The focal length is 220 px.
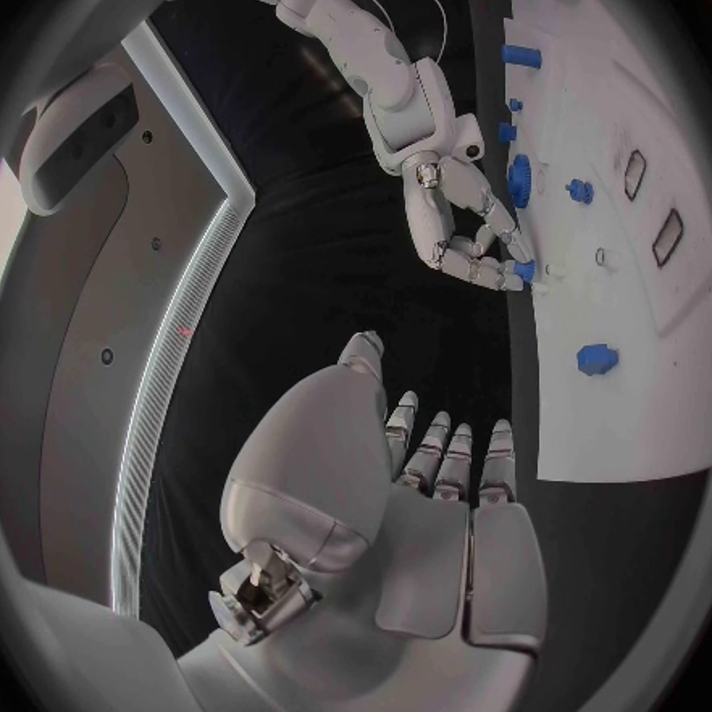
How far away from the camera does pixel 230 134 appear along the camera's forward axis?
1097 mm

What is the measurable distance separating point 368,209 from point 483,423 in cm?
80.9

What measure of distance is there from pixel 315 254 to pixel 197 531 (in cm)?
108.0

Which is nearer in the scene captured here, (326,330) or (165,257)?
(326,330)

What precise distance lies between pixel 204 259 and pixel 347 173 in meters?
0.972

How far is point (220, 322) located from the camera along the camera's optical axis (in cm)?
103.3

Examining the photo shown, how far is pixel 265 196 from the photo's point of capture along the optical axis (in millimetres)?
1411

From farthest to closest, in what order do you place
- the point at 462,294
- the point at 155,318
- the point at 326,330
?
the point at 155,318 → the point at 326,330 → the point at 462,294

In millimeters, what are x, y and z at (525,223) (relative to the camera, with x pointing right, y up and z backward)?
(186, 115, -184)

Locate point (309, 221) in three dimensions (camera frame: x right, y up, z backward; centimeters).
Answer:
(-23.5, 54.2, -102.5)

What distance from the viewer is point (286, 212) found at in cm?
116.7

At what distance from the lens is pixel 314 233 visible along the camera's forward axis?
970mm

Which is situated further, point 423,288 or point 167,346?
point 167,346

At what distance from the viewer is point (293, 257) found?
966 millimetres

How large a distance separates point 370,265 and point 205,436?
885mm

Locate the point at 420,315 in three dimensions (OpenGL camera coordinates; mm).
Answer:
(185, 92, -615)

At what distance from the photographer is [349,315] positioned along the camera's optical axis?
2.355 feet

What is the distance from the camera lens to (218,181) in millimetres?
1165

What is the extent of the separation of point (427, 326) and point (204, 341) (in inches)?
44.07

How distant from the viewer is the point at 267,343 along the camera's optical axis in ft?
2.735

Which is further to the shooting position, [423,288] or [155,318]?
[155,318]

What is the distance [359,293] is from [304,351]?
0.244 m

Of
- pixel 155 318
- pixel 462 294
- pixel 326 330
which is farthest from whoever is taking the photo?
pixel 155 318
